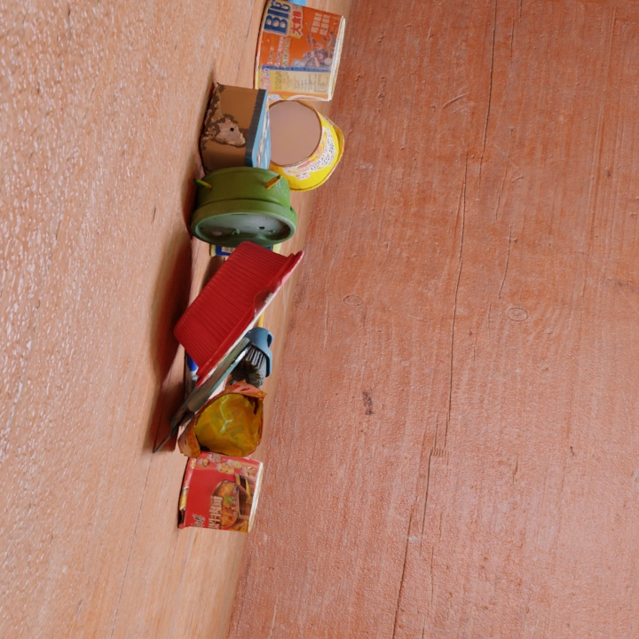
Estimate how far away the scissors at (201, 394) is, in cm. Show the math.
Edges: (247, 337), (153, 453)
Actual size across the view ≈ 17.6 cm
Size in pixels = √((247 − 153)² + (453 − 337)²) = 149 px
Focal length ≈ 810 px
Distance = focal length × actual size / size in pixels = 810 × 17.6 / 149 = 95.7 cm
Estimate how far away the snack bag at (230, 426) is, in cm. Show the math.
Edges: (178, 436), (261, 436)
Actual size across the view ≈ 10.1 cm
Size in pixels = 261 − 178 = 83 px
Distance = focal length × actual size / size in pixels = 810 × 10.1 / 83 = 98.6 cm
